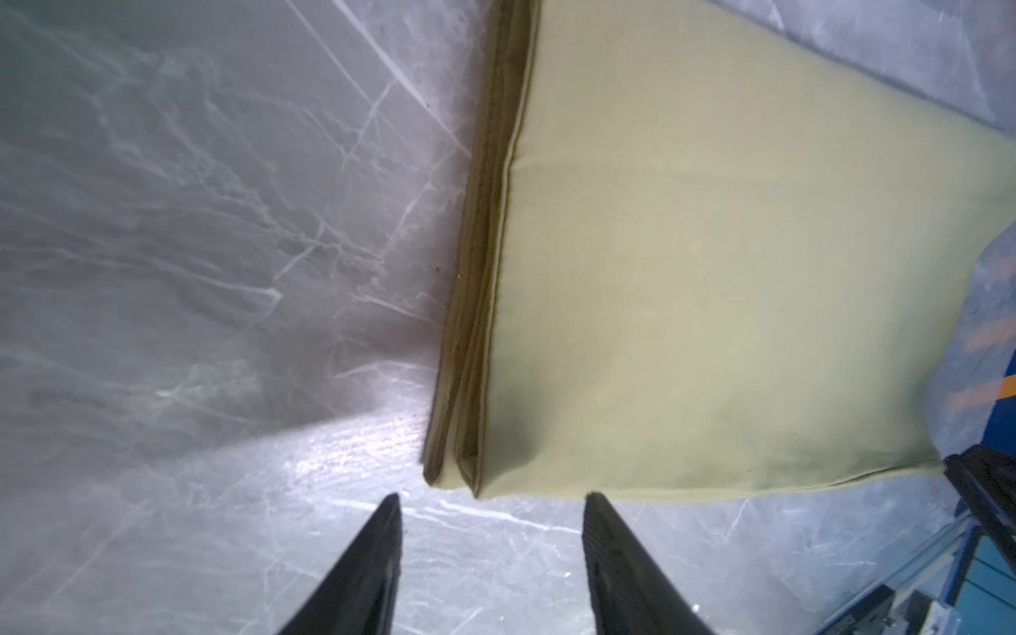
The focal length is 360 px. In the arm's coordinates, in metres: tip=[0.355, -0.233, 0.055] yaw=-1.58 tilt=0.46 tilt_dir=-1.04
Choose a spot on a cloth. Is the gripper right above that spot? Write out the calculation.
Cloth: pixel (732, 219)
Where the gripper would land: (454, 445)
Error right in the picture ≈ 0.108 m
Error up in the picture ≈ 0.072 m
Picture right, in the arm's axes = (cos(yaw), sin(yaw)) = (cos(-1.58), sin(-1.58)) = (-0.009, -1.000)
Picture up, in the arm's axes = (-sin(yaw), cos(yaw)) = (1.000, -0.009)
Move = error right · picture right + error up · picture up = 0.108 · (-0.009, -1.000) + 0.072 · (1.000, -0.009) = (0.071, -0.109) m
Target = tip + move = (0.355, -0.233) + (0.071, -0.109) = (0.426, -0.342) m
Distance to move = √(0.071² + (-0.109)²) = 0.130 m
Lined up (within 0.02 m)? 0.130 ≥ 0.02, so no
